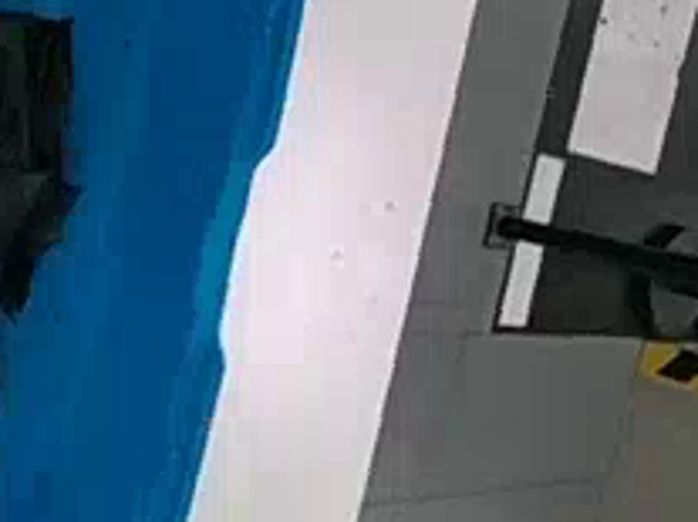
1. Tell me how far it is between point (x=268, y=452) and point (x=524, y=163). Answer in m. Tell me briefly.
That's roughly 1.438 meters.
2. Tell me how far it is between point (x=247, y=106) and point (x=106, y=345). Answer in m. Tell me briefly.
That's roughly 0.128 meters.
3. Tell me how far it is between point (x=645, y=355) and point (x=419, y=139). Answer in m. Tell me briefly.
That's roughly 2.016 meters.
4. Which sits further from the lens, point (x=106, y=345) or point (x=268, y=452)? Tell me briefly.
Point (x=268, y=452).
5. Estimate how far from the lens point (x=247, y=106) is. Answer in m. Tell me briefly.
Roughly 0.284 meters from the viewpoint.
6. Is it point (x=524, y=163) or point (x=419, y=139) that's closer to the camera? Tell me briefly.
Looks like point (x=419, y=139).
